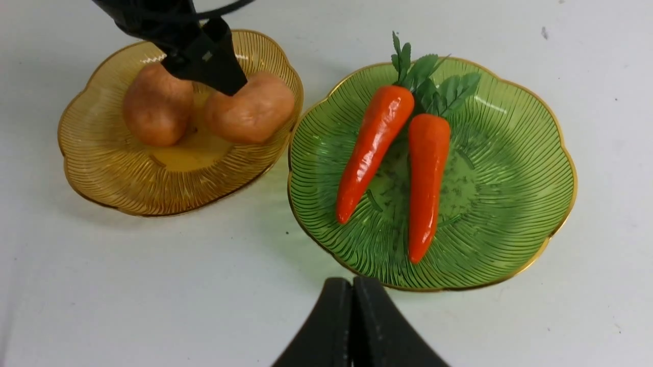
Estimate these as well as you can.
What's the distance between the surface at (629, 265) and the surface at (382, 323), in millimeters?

396 mm

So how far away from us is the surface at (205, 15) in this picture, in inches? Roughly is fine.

14 in

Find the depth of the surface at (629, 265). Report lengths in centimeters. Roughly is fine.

40 cm

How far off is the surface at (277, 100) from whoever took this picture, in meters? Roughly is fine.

0.47 m

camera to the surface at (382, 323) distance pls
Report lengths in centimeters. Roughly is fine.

9 cm

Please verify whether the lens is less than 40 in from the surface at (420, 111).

Yes

